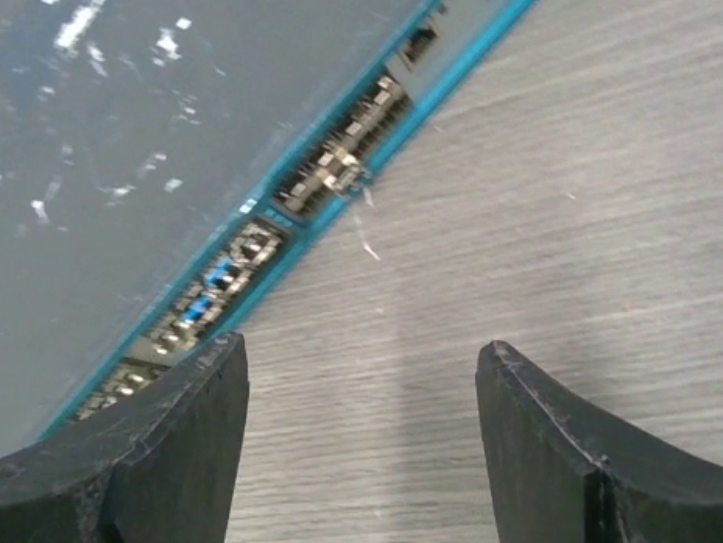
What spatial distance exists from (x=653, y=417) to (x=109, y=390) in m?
0.178

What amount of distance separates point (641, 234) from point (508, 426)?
0.118 metres

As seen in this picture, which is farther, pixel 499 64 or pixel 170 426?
pixel 499 64

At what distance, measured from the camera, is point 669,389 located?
0.629 ft

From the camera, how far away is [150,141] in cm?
24.7

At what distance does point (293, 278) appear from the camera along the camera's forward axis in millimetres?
256

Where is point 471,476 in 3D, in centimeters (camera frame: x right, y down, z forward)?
(3.4, 6.4, 20.9)

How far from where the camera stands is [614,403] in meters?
0.197

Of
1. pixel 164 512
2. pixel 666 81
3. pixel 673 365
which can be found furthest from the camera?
pixel 666 81

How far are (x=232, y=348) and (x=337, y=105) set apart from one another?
0.106 m

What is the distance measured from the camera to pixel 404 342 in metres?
0.230

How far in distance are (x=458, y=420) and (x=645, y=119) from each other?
114 millimetres

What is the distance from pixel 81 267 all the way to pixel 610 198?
18.4cm

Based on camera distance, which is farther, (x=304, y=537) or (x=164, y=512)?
(x=304, y=537)

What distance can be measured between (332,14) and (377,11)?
17 mm

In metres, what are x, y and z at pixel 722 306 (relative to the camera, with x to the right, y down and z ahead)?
(0.104, 0.010, 0.192)

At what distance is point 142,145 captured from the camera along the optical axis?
0.248 meters

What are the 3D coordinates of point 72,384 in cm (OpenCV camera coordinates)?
(-9.9, 3.9, 23.2)

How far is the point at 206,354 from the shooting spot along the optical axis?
5.21 inches

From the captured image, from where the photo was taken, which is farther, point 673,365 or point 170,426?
point 673,365

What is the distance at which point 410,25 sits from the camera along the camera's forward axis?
0.214 m

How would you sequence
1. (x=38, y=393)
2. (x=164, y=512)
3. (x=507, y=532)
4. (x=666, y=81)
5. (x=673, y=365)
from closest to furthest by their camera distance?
(x=164, y=512)
(x=507, y=532)
(x=673, y=365)
(x=666, y=81)
(x=38, y=393)

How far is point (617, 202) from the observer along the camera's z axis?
0.212 meters
